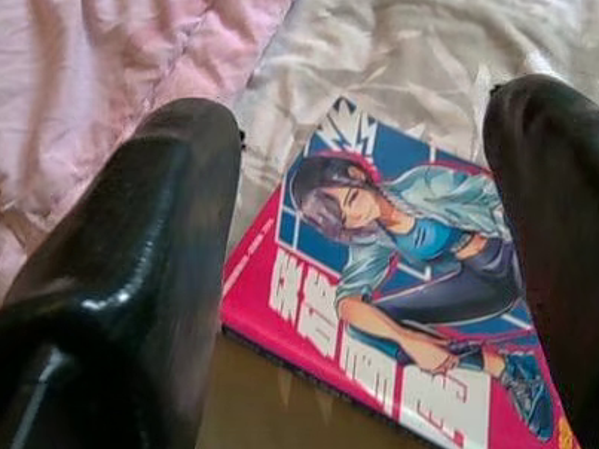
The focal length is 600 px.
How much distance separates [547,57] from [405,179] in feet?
0.496

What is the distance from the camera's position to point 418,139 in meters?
0.346

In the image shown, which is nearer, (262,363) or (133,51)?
(262,363)

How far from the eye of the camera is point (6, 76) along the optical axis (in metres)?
0.338

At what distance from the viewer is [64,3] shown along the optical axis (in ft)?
1.175

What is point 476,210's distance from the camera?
1.054 feet

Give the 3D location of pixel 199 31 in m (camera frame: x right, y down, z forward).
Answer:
(-0.061, -0.117, 0.367)

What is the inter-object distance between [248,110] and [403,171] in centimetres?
10.6

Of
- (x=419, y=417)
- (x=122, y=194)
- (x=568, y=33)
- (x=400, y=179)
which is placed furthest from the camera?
(x=568, y=33)

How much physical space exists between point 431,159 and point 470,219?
0.044 meters

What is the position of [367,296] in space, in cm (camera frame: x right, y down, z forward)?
(3.5, 3.7, 30.4)

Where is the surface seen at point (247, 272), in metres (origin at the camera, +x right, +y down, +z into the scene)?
(-0.027, 0.025, 0.311)

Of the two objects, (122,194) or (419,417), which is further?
(419,417)

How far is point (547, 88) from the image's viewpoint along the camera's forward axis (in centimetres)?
7.9

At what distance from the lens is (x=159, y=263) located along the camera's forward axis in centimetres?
6.3

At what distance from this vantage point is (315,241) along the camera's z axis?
31.9 centimetres

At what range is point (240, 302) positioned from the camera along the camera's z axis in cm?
30.4

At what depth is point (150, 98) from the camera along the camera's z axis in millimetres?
348

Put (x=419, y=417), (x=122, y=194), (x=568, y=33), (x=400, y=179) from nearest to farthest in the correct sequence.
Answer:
(x=122, y=194)
(x=419, y=417)
(x=400, y=179)
(x=568, y=33)

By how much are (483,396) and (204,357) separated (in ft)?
0.749

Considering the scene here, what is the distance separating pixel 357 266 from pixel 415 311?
0.038 metres

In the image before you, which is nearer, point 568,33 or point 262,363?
point 262,363

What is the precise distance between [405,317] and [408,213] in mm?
60
